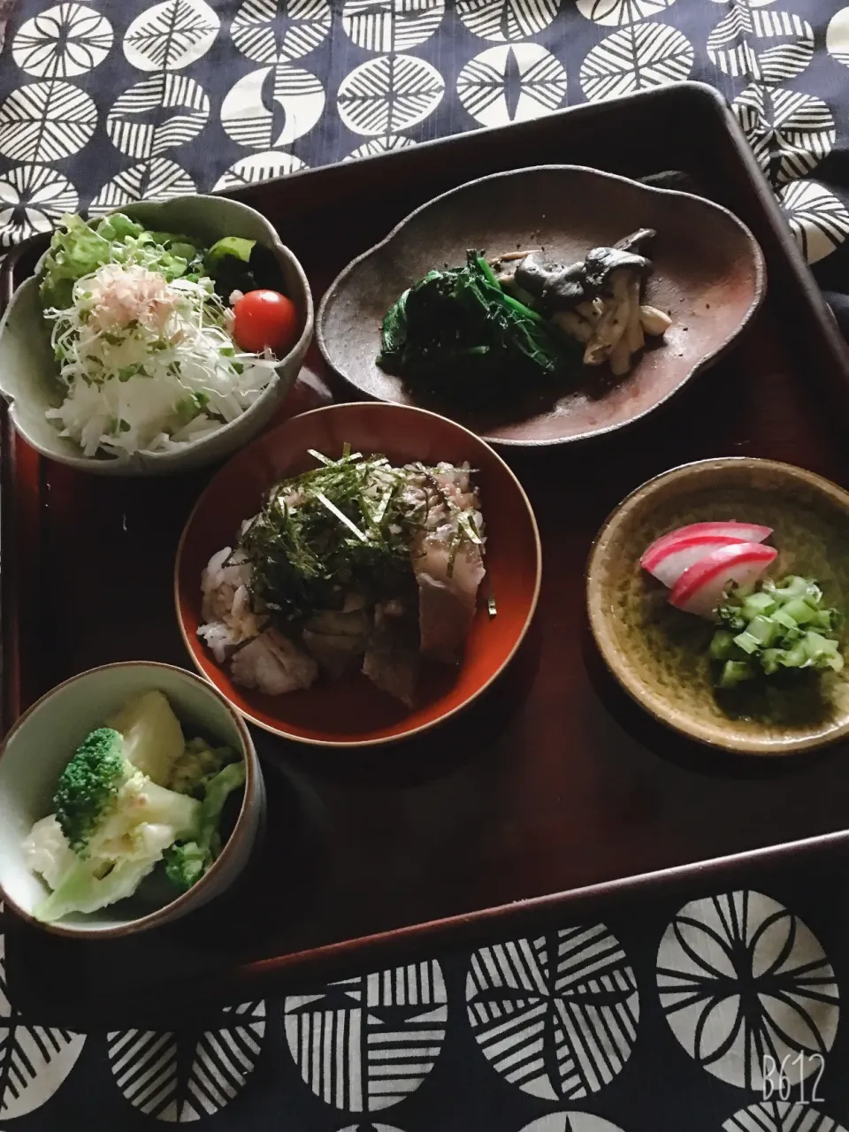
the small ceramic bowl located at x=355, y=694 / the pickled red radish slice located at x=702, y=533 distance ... 13 cm
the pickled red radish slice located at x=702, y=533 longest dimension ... 4 cm
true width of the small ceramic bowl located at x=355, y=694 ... 12 cm
